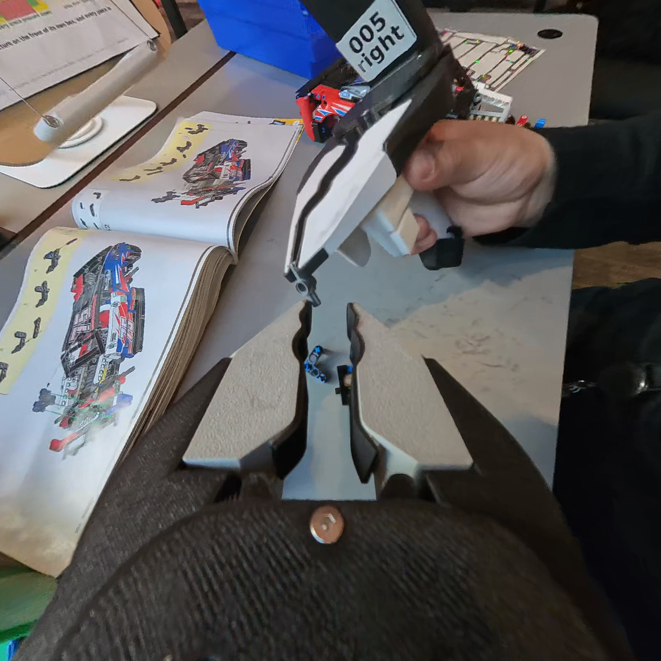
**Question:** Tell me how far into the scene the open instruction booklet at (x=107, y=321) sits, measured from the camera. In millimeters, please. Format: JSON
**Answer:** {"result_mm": 241}

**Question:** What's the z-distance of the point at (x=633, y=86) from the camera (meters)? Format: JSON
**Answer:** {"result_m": 0.762}

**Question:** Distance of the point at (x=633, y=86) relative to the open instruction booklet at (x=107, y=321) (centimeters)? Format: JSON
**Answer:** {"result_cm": 132.7}

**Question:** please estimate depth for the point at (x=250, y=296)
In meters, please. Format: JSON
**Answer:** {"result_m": 0.269}

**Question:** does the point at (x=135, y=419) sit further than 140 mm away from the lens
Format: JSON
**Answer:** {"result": true}

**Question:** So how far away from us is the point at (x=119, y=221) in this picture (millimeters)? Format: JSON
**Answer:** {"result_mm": 293}

